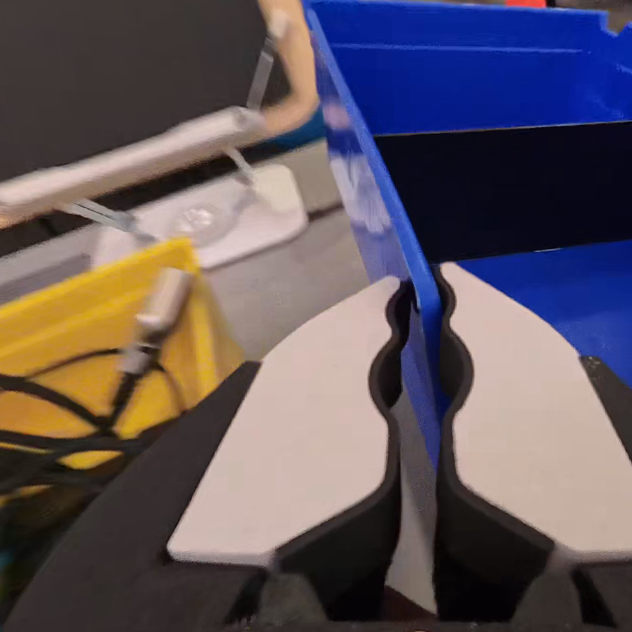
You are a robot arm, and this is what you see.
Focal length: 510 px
Input: Work out how far the divider @ (x=535, y=186) is from point (x=444, y=257).
Output: 59 mm
Input: For this image, determine the depth of the divider @ (x=535, y=186).
Output: 238 mm
Input: Say the depth of the yellow plastic bin @ (x=17, y=330).
Output: 389 mm
Input: Estimate the distance from the camera to point (x=489, y=230).
Output: 254 mm
Input: what is distance of point (x=93, y=308) to the camera
Output: 391 mm
